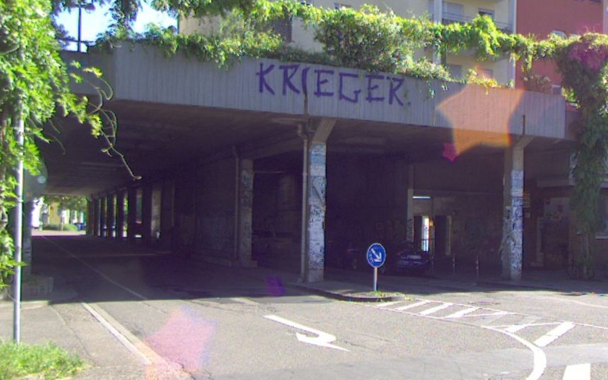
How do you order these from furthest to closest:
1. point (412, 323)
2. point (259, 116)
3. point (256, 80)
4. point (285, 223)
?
point (285, 223) > point (259, 116) > point (256, 80) > point (412, 323)

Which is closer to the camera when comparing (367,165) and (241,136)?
(241,136)

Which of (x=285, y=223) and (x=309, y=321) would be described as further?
(x=285, y=223)

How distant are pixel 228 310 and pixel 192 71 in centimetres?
777

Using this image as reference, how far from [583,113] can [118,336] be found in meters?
20.3

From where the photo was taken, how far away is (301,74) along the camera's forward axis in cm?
2091

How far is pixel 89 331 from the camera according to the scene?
35.9ft

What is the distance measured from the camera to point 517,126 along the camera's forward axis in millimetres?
23797

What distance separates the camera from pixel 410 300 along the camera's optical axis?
16.3 meters

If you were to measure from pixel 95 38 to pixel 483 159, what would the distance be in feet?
66.3

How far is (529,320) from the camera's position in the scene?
1239 cm

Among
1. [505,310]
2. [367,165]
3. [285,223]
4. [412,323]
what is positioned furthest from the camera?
[285,223]

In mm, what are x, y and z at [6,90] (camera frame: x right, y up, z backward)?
(-2962, 957, -7456)

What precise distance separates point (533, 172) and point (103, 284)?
63.7ft

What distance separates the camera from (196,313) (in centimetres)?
1374

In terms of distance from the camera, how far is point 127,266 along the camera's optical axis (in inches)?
1122

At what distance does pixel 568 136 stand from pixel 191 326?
1986 centimetres

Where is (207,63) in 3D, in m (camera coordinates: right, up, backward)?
(-2.61, 3.32, -19.89)

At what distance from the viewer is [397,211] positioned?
32.4 meters

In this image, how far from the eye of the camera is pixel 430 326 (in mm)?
11552

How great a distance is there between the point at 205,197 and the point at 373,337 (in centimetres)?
2486

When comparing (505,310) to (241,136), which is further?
(241,136)

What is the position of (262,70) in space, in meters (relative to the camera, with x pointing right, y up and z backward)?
(-1.16, 3.24, -20.43)
